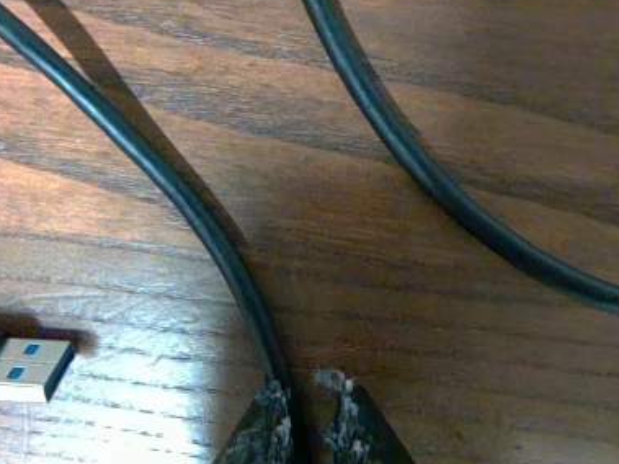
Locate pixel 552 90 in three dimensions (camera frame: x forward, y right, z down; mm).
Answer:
(92, 42, -24)

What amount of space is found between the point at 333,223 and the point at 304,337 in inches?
0.84

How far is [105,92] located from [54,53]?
0.43 inches

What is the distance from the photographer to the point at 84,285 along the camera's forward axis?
99 millimetres

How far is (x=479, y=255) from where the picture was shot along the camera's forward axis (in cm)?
9.4

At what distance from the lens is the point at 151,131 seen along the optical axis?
0.317 ft

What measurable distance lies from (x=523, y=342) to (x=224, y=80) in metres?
0.071

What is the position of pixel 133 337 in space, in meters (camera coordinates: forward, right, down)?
(0.098, -0.033, 0.020)

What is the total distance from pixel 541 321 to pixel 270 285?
4.8cm

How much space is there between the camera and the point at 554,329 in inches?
3.67

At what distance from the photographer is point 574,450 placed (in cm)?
9.4

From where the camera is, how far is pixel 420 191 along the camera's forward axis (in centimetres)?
9.4

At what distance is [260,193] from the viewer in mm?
96

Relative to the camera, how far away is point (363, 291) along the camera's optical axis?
9.5cm

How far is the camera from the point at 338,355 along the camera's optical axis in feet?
0.314

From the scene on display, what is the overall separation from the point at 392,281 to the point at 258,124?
3.7 centimetres

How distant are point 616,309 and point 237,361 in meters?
0.068

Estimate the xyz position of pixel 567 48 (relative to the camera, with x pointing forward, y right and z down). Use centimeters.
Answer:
(9.1, 4.4, -3.1)
